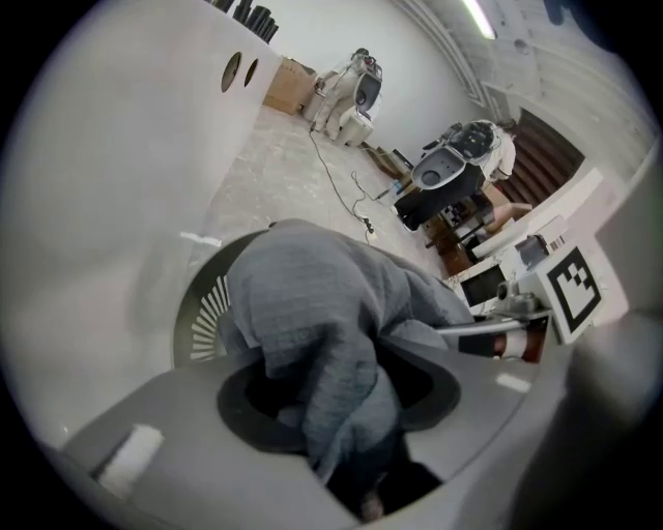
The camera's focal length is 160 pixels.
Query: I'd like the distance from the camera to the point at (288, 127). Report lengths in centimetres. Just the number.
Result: 122.3
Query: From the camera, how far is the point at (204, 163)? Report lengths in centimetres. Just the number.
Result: 30.1
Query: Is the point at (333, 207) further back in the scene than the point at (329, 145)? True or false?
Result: False
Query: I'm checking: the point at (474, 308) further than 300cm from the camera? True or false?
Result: False
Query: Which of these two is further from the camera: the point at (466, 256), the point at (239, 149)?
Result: point at (466, 256)
